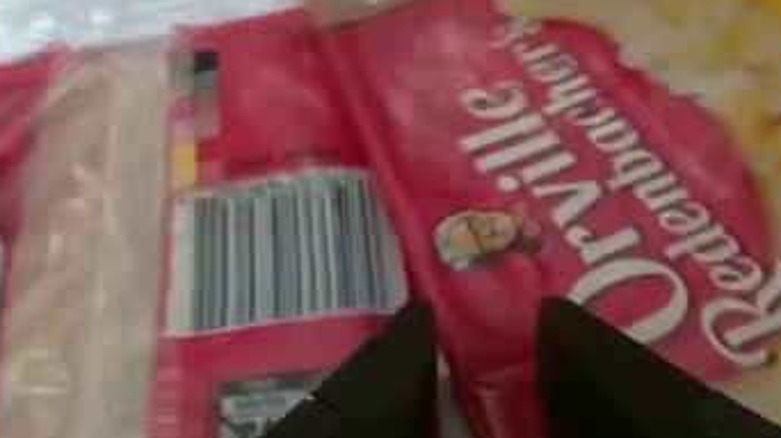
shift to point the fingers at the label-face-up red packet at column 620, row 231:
Right 2 cm, then up 2 cm.
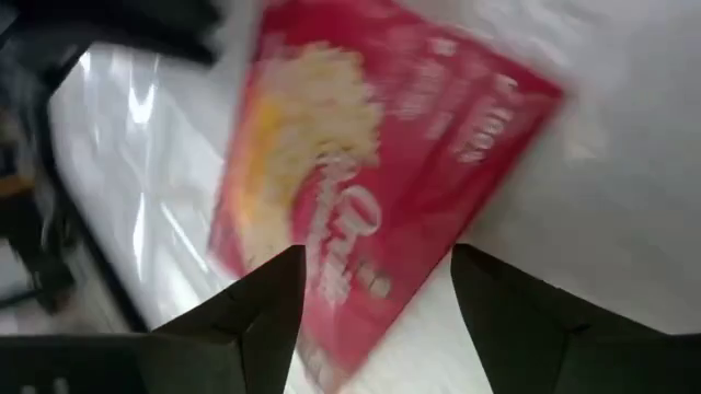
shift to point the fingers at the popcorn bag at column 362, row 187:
Left 1 cm, then up 2 cm.
